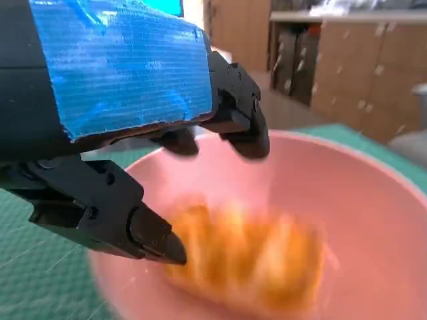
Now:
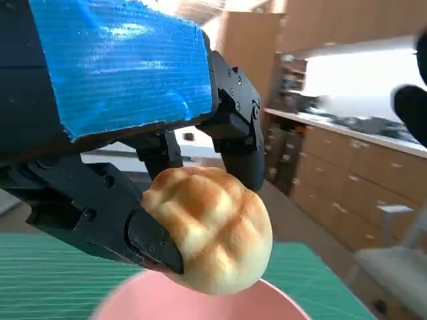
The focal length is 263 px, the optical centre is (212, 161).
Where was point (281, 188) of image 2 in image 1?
[300, 98]
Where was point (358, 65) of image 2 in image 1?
out of view
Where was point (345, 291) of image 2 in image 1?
[396, 158]
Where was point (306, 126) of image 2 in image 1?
[320, 25]
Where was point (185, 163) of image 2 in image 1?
hidden
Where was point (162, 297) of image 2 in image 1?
[187, 179]
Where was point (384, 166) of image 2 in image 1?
[418, 45]
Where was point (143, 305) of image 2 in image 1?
[167, 187]
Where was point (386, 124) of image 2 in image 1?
out of view
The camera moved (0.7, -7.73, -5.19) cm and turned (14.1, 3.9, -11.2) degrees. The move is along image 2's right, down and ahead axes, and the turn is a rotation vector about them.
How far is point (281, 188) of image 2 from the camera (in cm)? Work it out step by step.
Match in image 1: (300, 98)
Lens distortion: small
Corrected for the turn = (300, 98) rotated by (-14.1, -3.9, 11.2) degrees = (283, 180)
Parallax in y = 180 − 188 = -8 px, too small to triangulate
Depth ≈ 259.6 cm
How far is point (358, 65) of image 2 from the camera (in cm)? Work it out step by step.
Match in image 1: out of view, so can't triangulate
Depth ≈ 229.9 cm
